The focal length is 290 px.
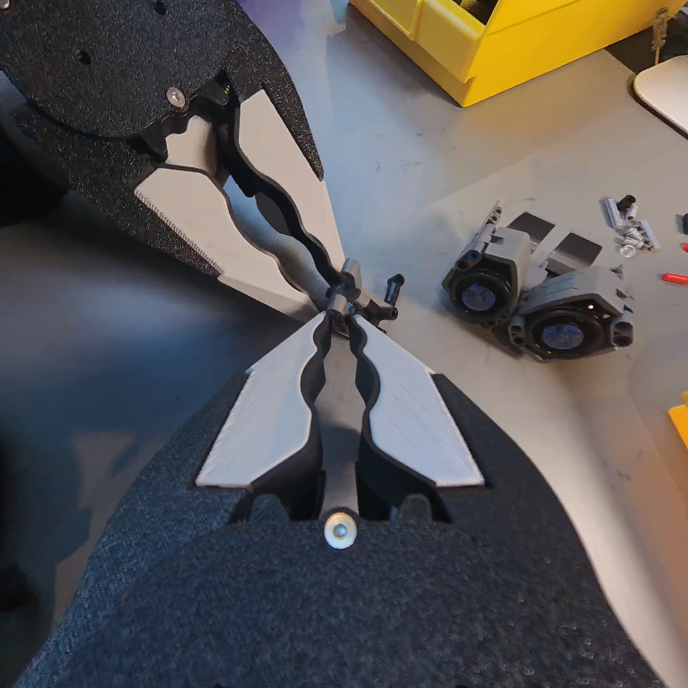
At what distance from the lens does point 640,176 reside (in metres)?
0.218

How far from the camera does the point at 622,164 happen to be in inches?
8.73

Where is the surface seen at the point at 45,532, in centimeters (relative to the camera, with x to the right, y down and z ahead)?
(-14.2, 9.0, 13.7)

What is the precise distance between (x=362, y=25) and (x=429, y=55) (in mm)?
96

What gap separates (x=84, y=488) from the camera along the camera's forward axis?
0.144 meters

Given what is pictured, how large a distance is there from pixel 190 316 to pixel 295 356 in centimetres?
10.8

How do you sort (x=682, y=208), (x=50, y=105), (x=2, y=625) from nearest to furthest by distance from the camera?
(x=50, y=105), (x=2, y=625), (x=682, y=208)

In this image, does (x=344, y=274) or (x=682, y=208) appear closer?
(x=344, y=274)

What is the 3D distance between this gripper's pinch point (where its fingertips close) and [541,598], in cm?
12.5

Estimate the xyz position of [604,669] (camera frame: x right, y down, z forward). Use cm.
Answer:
(3.4, 4.3, 3.8)

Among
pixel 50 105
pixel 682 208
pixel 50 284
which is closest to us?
pixel 50 105

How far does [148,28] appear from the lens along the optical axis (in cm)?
9.5

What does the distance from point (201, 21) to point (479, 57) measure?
0.192 m

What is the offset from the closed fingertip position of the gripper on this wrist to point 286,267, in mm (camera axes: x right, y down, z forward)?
(-38, -35, 36)

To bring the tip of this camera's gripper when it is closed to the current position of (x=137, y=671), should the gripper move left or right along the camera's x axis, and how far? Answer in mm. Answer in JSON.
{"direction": "left", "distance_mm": 27}

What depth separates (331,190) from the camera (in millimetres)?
210

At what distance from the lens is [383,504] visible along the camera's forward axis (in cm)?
14.2

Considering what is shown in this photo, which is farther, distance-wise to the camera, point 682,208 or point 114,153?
point 682,208

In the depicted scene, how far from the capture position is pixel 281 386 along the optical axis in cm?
8.9

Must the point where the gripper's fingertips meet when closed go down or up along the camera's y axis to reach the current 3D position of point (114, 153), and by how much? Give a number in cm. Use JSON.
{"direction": "up", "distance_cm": 5.2}

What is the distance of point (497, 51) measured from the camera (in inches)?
7.99

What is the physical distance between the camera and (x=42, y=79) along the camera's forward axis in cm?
8.7

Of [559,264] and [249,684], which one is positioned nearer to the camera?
[249,684]

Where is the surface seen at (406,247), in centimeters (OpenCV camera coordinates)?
(4.2, -6.5, 19.5)

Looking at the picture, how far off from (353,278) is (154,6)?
0.114m

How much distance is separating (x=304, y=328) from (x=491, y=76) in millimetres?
261

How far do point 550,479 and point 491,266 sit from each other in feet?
0.369
